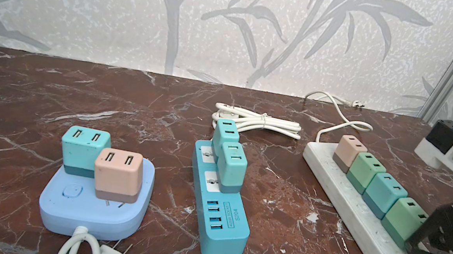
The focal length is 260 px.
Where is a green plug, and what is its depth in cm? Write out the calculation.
Location: (404, 219)
Edge pixels: (391, 237), (416, 203)
Apparent size = √((416 − 391)² + (237 − 203)²) = 42 px
True size ≈ 5.2 cm
Distance = focal length × true size ÷ apparent size = 260 × 5.2 ÷ 42 = 32.2 cm
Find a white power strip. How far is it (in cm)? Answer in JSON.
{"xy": [320, 159], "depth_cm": 44.7}
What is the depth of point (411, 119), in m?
0.80
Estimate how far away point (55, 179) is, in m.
0.28
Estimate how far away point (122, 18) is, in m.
0.56
